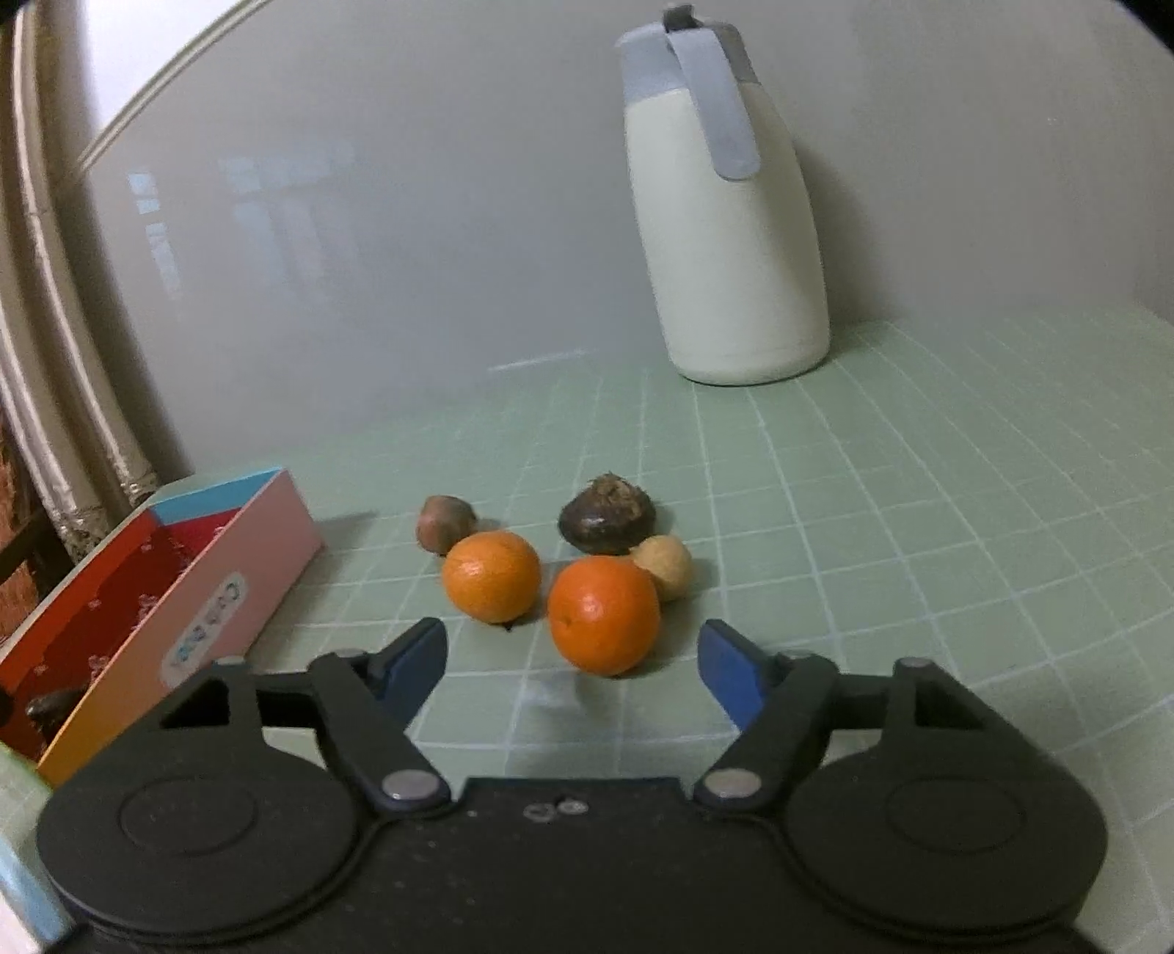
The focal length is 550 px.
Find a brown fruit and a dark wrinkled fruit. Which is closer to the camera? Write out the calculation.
Brown fruit: pixel (446, 521), depth ≈ 26.2 cm
Dark wrinkled fruit: pixel (613, 514), depth ≈ 23.0 cm
Depths: 23.0 < 26.2
Closer to the camera: dark wrinkled fruit
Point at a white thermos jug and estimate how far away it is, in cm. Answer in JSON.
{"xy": [723, 207], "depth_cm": 29.4}
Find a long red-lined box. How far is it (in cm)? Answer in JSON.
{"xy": [185, 584], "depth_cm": 20.8}
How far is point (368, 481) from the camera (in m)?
0.403
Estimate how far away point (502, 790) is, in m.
0.057
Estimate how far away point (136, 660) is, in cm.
17.1
